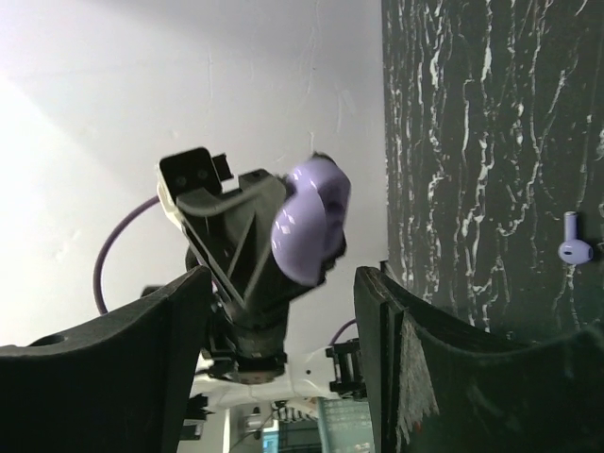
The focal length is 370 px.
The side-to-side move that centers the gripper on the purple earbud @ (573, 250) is 17.5 cm to the right.
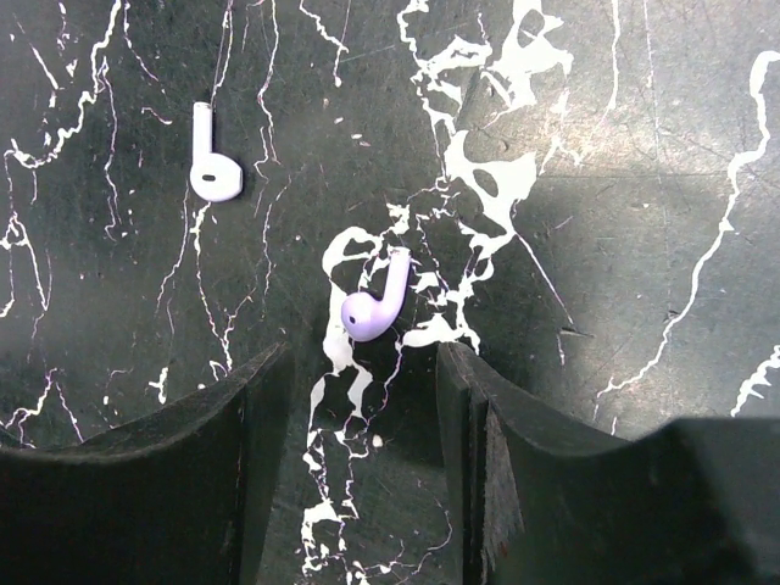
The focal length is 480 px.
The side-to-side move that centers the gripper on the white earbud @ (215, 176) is 4.8 cm to the left.
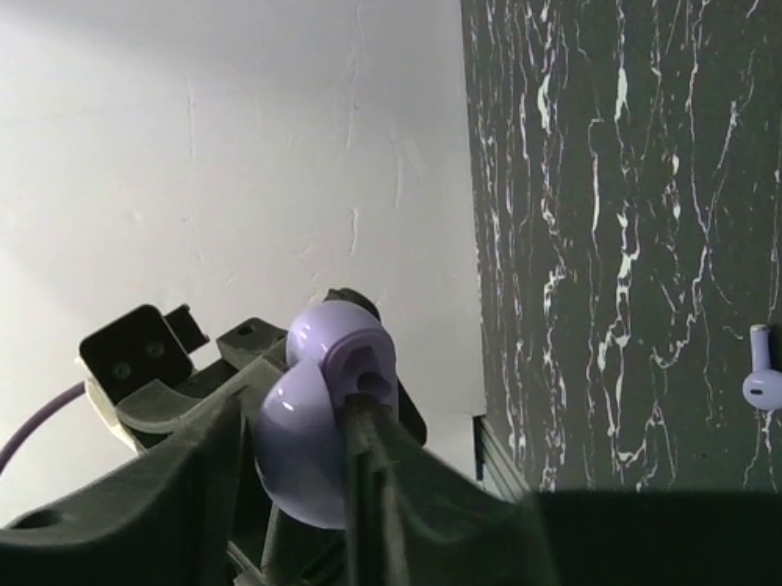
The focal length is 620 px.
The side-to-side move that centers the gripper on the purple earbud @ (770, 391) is 17.6 cm to the right.
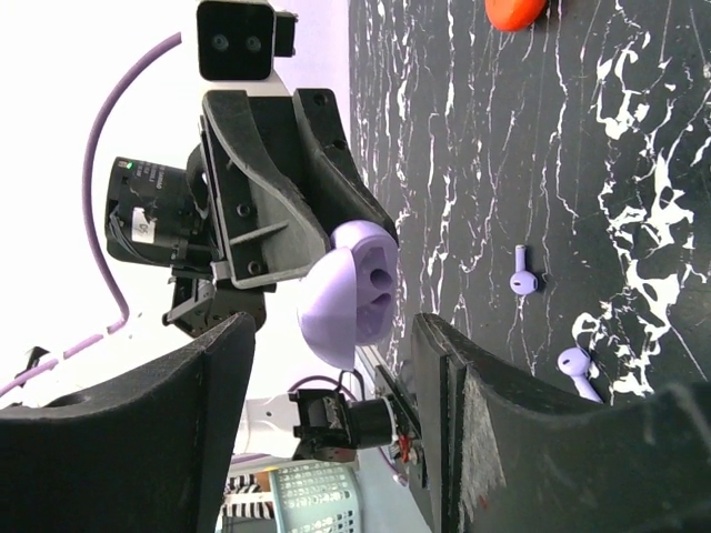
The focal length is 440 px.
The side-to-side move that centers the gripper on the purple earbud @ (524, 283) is 11.8 cm to the right.
